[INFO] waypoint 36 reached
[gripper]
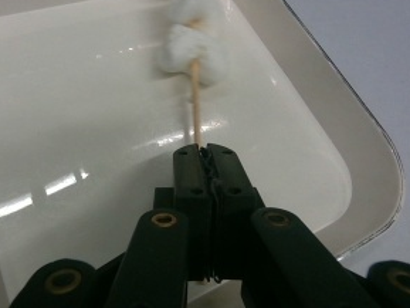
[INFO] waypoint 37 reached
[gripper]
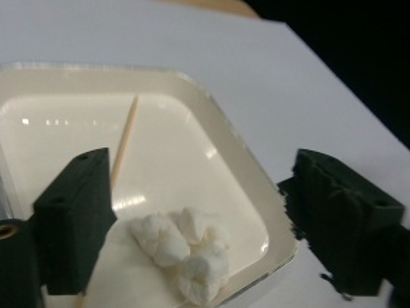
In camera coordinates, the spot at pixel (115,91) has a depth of 202 millimeters.
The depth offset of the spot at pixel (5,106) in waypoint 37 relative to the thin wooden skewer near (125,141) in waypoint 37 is -31 millimeters.
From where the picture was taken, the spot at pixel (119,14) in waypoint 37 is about 276 millimeters away.
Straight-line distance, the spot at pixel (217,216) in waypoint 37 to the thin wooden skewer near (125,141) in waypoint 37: 71 millimeters.
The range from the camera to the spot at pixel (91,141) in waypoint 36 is 112 millimeters.
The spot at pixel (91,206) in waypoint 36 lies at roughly 103 millimeters from the camera.
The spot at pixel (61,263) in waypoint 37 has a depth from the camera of 66 millimeters.
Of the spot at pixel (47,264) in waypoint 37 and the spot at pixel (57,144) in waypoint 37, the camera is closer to the spot at pixel (47,264) in waypoint 37.
